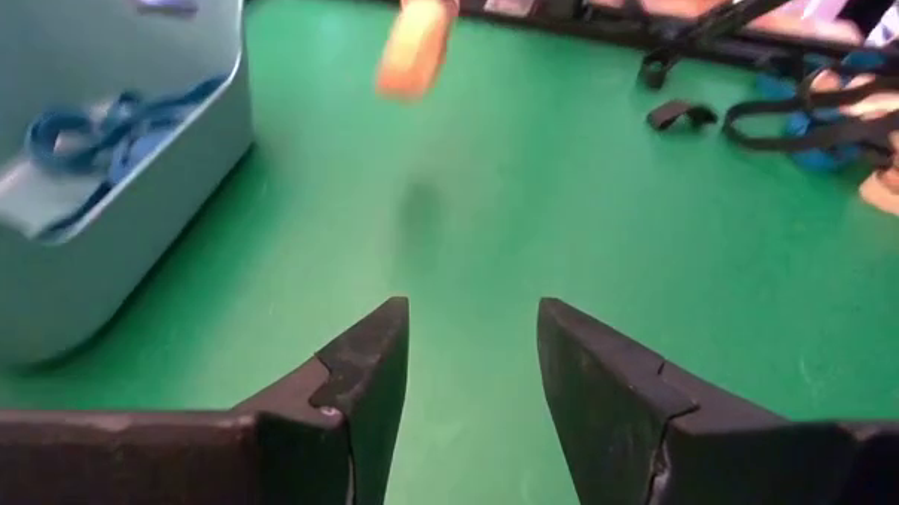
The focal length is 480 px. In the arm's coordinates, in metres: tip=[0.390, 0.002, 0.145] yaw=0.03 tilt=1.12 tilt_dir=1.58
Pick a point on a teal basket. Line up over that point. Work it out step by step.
Teal basket: at (57, 43)
Where the gripper would land: below the picture
Gap right in the picture: about -0.293 m
Gap up in the picture: about 0.300 m
Picture right, in the arm's axes = (cos(yaw), sin(yaw)) = (cos(0.03), sin(0.03)) = (1.000, 0.030)
Picture up, in the arm's axes = (-sin(yaw), cos(yaw)) = (-0.030, 1.000)
Move = gap right * picture right + gap up * picture up = -0.293 * (1.000, 0.030) + 0.300 * (-0.030, 1.000) = (-0.302, 0.291) m
Goal = tip + move = (0.390, 0.002) + (-0.302, 0.291) = (0.088, 0.293) m
Length of the move = sqrt((-0.302)^2 + 0.291^2) = 0.419 m
Lined up already (within 0.02 m)? 0.419 >= 0.02, so no
